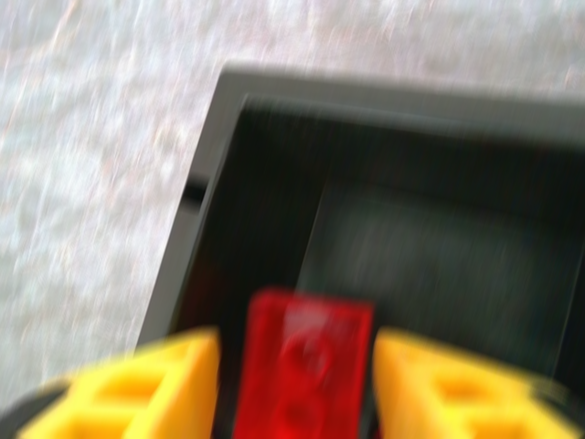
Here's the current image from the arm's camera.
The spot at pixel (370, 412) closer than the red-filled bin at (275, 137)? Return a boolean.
False

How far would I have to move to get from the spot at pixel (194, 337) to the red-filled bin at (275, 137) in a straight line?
~6.1 cm

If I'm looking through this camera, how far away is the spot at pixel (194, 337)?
~8.5 cm

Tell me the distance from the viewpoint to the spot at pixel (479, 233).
~13.5 cm

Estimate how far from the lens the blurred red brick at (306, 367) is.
~10.1 cm

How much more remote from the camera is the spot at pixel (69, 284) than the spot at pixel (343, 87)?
~12.7 cm

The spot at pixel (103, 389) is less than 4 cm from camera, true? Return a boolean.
False

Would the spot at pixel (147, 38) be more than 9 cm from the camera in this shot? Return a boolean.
True

